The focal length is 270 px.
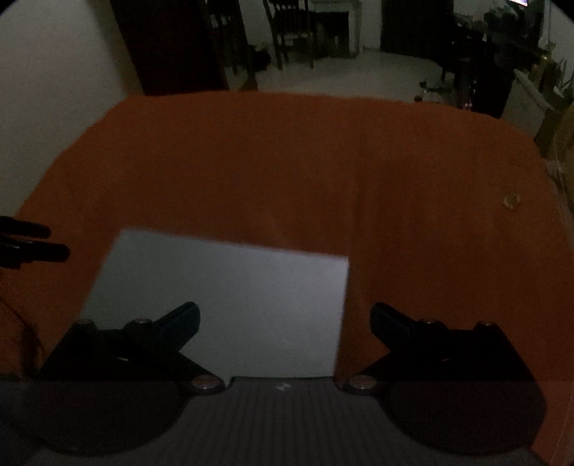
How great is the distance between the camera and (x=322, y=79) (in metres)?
1.991

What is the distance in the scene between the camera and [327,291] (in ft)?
0.867

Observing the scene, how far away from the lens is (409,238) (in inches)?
16.53

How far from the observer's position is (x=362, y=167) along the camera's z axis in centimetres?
52.6

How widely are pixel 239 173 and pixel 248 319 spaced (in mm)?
382

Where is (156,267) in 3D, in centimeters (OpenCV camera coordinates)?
(-16.7, 2.7, 29.5)

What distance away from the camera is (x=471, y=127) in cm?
60.6

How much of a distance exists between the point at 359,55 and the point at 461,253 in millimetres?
2914

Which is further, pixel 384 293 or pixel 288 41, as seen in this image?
pixel 288 41

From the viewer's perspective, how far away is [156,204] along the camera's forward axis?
52.4cm

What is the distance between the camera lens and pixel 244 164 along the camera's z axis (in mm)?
564

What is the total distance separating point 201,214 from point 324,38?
2.756m

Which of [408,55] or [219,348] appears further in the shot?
[408,55]

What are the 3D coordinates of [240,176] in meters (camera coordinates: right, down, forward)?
(-0.110, -0.147, 0.543)

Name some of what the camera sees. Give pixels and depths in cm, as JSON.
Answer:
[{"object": "small tan scrap", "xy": [511, 201], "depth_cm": 44.6}]

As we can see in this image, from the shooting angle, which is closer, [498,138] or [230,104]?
[498,138]

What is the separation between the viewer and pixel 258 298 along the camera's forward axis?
0.863 feet

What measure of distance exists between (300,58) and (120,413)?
308.9 cm
